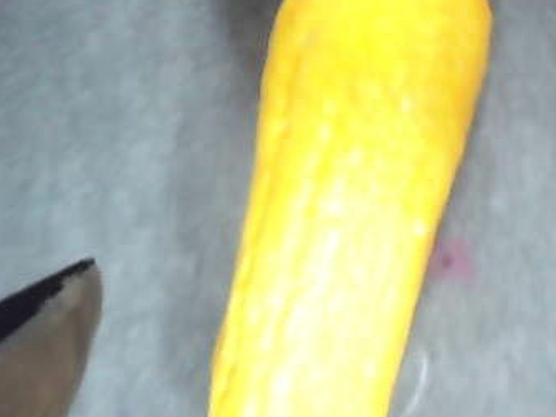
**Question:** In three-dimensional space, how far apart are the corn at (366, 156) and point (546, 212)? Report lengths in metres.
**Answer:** It comes to 0.054 m.

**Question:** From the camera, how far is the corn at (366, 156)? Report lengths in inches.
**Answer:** It's 5.2 in away.

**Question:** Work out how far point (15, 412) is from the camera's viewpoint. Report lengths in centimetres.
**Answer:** 10.9 cm.

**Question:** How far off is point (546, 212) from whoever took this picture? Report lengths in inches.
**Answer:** I'd estimate 6.4 in.

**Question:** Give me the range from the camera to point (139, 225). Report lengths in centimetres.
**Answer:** The depth is 19.1 cm.

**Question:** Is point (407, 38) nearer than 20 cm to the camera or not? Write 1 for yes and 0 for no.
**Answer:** 1

